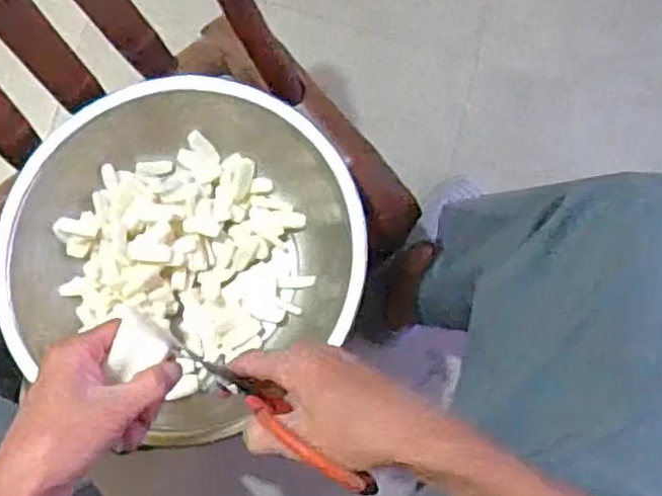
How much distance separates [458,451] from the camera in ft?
1.333

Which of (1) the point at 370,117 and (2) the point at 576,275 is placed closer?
(2) the point at 576,275

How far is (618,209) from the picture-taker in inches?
19.25

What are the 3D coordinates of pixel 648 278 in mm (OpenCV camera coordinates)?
(209, 20, 464)

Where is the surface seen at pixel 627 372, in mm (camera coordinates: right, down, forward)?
(191, 80, 455)

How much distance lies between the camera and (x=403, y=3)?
1098 millimetres

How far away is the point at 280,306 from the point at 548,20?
73.4cm

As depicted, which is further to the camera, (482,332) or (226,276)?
(226,276)

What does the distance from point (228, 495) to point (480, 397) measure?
53.4 centimetres

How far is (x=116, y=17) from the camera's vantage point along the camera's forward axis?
64.5 cm

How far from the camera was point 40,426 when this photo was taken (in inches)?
15.98

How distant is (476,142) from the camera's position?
1.062 m

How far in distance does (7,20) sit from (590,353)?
0.538 metres

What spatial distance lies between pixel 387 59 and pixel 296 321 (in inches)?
22.23

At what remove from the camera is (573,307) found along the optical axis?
0.488 metres

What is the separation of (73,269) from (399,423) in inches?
16.69

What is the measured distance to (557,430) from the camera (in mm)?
469

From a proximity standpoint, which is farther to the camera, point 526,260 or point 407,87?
point 407,87

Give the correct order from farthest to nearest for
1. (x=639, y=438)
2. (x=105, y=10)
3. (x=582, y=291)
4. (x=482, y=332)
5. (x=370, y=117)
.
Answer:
1. (x=370, y=117)
2. (x=105, y=10)
3. (x=482, y=332)
4. (x=582, y=291)
5. (x=639, y=438)

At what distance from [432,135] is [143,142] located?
504mm

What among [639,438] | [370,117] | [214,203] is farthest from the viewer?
[370,117]

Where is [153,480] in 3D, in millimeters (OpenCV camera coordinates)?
(-246, 322, 946)

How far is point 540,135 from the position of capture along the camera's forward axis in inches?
42.17
